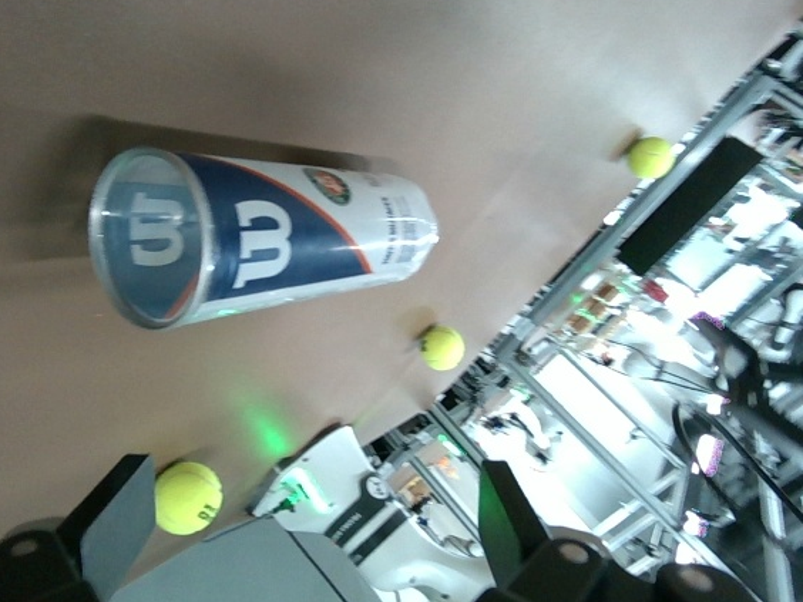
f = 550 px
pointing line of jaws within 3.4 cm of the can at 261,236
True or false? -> false
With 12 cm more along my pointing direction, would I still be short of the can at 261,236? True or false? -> false
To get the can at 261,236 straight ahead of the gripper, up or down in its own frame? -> up
